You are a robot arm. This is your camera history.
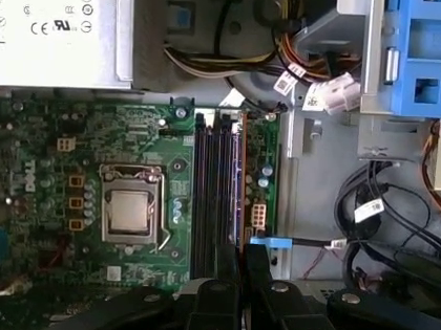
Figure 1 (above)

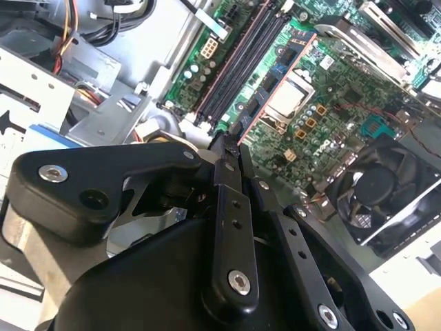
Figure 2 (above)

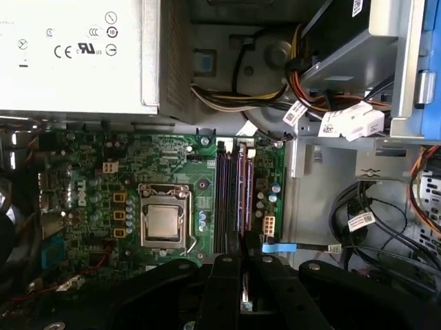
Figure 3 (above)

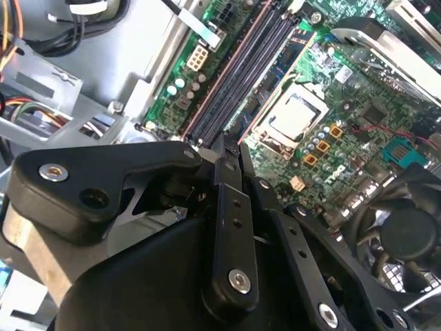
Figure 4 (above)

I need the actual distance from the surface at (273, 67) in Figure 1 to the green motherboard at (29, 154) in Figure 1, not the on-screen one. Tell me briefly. Roughly 210mm in a straight line.
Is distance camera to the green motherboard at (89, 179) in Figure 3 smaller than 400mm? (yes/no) yes
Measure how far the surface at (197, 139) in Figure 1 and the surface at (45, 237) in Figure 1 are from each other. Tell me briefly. Approximately 153mm.
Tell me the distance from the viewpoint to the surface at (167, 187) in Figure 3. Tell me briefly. The surface at (167, 187) in Figure 3 sits about 270mm away.
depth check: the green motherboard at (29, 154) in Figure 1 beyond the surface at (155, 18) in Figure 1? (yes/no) yes
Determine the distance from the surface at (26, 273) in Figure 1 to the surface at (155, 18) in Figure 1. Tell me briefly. approx 243mm
